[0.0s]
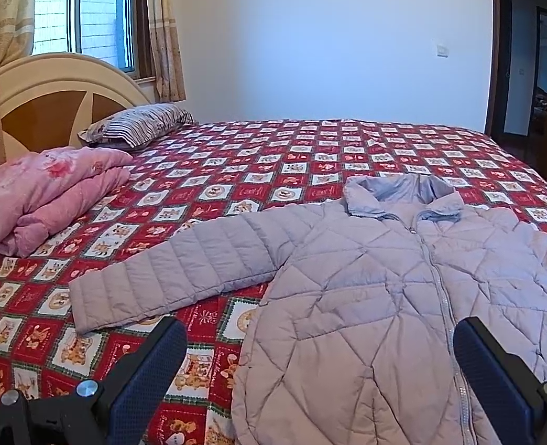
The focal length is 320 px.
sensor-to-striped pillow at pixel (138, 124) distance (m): 1.36
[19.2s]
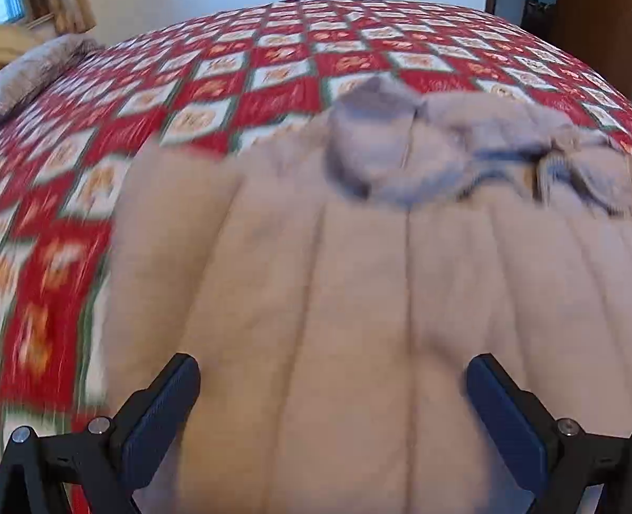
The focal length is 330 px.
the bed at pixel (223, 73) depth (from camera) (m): 0.41
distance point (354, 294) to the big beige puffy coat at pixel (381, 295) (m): 0.01
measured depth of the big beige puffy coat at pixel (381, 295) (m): 0.13
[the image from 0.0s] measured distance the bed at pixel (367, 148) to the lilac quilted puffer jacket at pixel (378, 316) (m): 0.88
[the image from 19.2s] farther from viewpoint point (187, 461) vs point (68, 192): point (68, 192)
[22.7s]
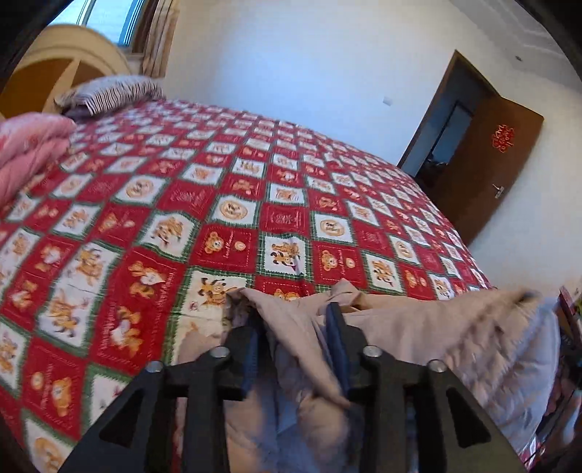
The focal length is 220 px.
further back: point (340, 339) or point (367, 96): point (367, 96)
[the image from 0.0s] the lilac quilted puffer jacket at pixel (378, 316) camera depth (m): 0.37
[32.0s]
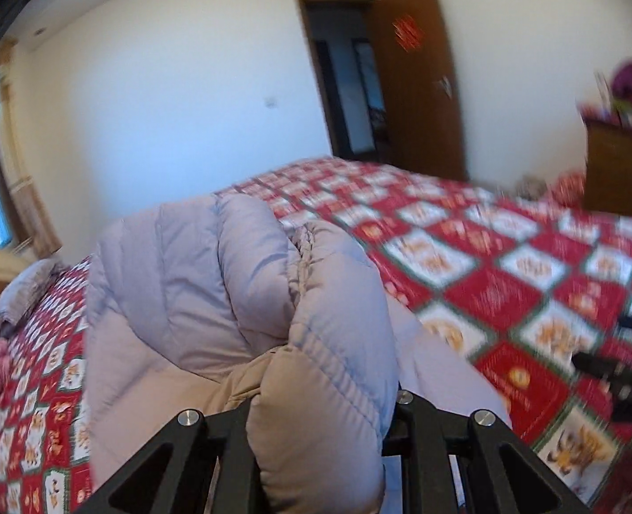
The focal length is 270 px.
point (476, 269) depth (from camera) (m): 0.31
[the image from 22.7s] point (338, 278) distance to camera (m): 0.35
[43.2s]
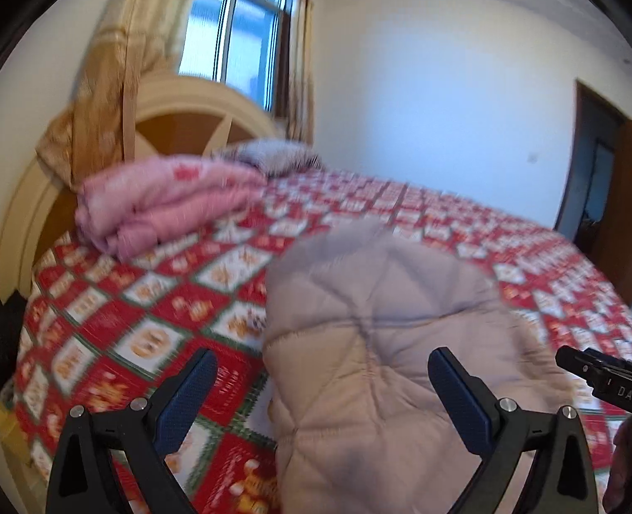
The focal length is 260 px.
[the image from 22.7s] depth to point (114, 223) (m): 0.26
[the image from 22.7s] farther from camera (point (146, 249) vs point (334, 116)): point (334, 116)
